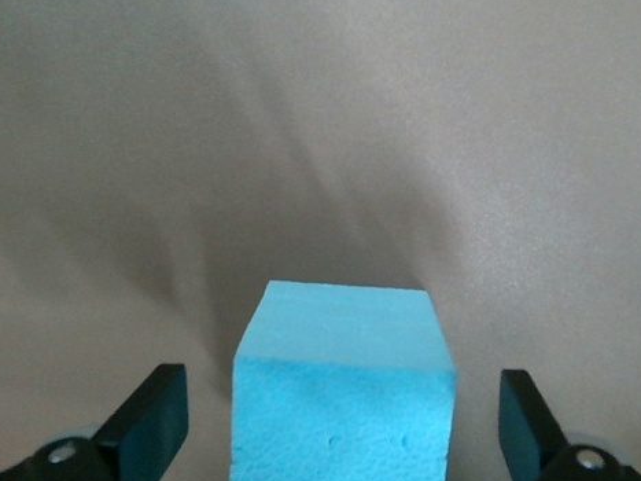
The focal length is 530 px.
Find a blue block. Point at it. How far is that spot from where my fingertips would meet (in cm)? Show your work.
Where the fingertips would meet: at (344, 396), depth ≈ 16.4 cm
Blue block: at (343, 374), depth ≈ 12.9 cm
Forward = object depth - fingertip depth = 12.9 - 16.4 = -3.5 cm
Right of the fingertips ≈ 0.2 cm
Down from the fingertips ≈ -1.9 cm
Total distance = √(forward² + right² + down²) = √((-3.5)² + 0.2² + (-1.9)²) = 4.0 cm
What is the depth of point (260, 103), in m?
0.184
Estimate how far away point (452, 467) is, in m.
0.211
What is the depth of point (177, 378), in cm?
14.4
